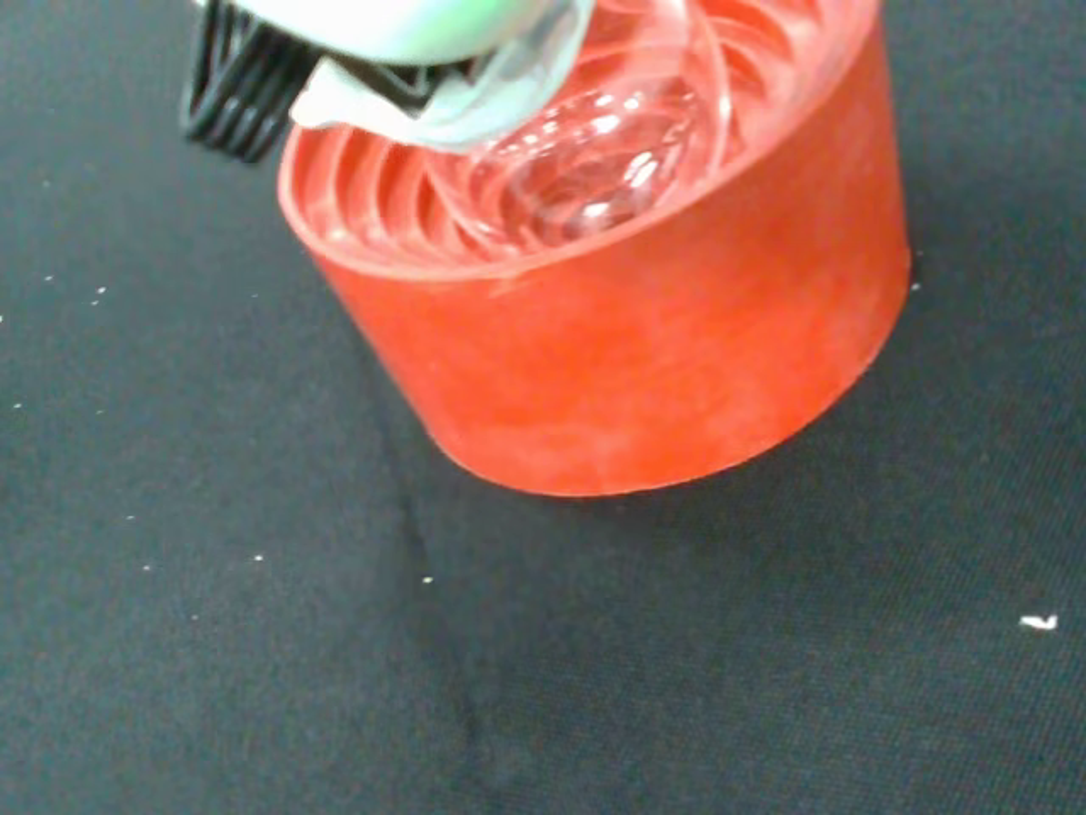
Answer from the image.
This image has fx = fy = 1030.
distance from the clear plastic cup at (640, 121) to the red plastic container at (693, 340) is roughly 43mm
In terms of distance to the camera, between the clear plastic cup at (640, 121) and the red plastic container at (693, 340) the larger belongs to the clear plastic cup.
